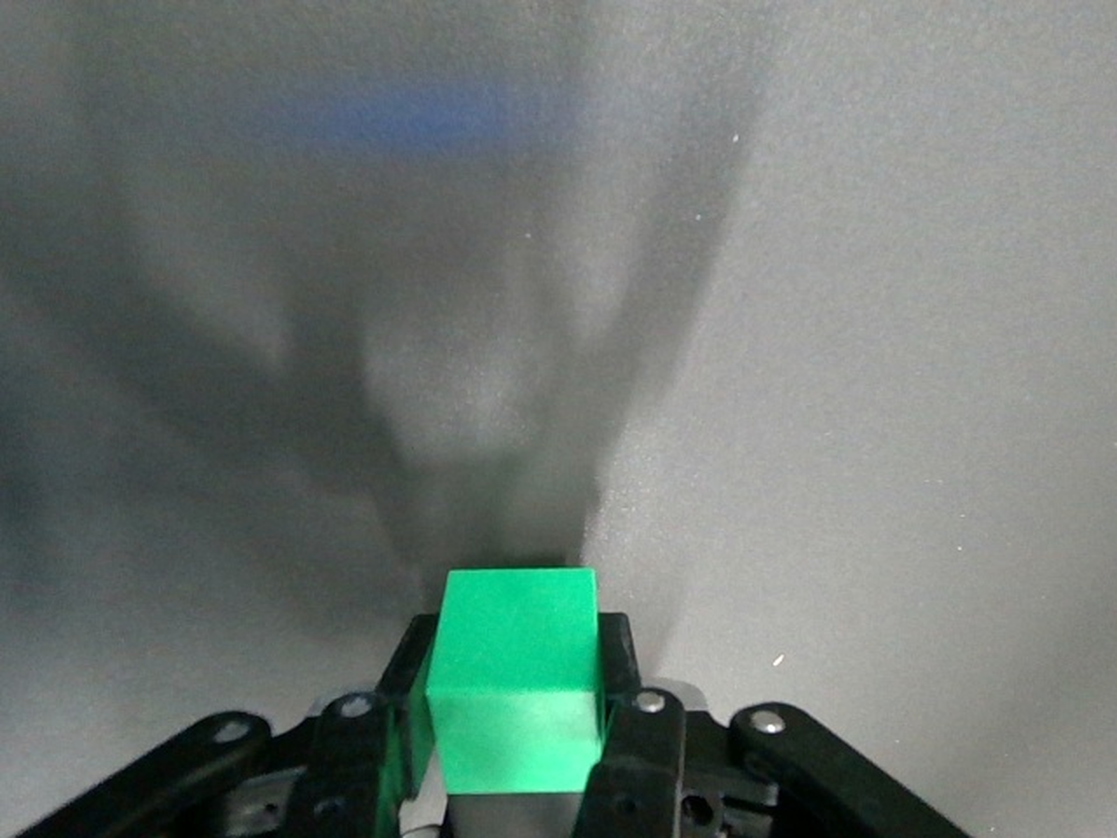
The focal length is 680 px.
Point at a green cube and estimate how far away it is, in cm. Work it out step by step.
Location: (515, 671)
Opposite edges: (511, 570), (516, 795)
Size in pixels = √((516 - 511)² + (795 - 570)²) = 225 px
Actual size ≈ 4.9 cm
Distance = focal length × actual size / size in pixels = 680 × 4.9 / 225 = 14.8 cm
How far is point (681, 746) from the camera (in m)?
0.105
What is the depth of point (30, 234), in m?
0.126
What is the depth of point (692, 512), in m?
0.178
